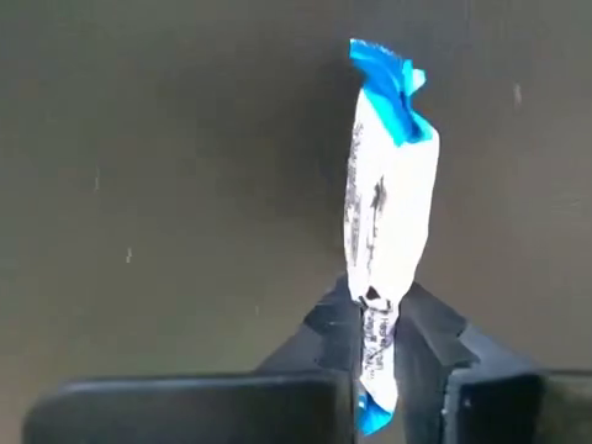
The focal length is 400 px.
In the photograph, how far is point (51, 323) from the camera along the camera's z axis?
0.156 meters

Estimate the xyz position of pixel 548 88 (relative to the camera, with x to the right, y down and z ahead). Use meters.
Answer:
(0.054, -0.029, 0.080)

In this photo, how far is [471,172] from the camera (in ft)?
0.310

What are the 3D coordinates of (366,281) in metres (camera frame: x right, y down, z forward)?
(0.015, 0.013, 0.083)

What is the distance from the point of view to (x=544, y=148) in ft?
0.289

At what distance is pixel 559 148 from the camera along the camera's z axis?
8.7cm

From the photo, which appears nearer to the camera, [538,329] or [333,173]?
[333,173]

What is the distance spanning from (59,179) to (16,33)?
0.120ft

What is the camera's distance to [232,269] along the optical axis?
0.126m

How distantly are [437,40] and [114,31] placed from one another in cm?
6.7

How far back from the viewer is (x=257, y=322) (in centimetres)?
14.1

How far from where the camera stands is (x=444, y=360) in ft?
0.195

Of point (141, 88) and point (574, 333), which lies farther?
point (574, 333)

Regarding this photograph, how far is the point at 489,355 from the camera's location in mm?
60

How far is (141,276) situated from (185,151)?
5.1cm

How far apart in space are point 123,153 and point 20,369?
0.129 metres

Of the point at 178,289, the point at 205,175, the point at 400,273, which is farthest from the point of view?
the point at 178,289

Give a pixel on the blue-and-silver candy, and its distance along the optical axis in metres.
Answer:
(385, 185), 0.076 metres
